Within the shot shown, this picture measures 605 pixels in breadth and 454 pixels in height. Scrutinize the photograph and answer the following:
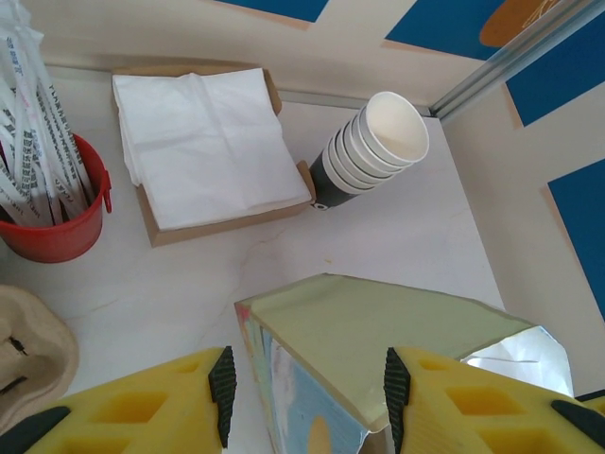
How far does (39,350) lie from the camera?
30.5cm

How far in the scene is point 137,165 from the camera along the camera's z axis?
0.411m

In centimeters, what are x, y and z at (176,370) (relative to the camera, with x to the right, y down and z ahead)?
(-2.6, 3.0, 7.7)

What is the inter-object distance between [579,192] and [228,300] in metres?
0.586

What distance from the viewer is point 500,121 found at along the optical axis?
0.711 m

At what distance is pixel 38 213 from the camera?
34.2 cm

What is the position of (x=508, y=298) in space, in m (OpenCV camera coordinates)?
(0.401, 0.141, 0.722)

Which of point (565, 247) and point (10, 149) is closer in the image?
point (10, 149)

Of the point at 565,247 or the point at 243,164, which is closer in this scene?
the point at 243,164

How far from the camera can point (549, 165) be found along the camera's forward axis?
2.110 feet

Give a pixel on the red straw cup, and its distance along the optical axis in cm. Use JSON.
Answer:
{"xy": [58, 230], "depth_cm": 30.1}

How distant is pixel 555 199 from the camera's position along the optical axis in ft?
2.092

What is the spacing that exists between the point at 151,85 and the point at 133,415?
0.461 m

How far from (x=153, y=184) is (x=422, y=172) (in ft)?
1.599

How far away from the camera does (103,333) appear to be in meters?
0.383

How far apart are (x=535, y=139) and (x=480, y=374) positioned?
72.4cm

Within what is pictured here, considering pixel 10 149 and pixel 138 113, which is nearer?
pixel 10 149

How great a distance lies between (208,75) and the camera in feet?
1.630
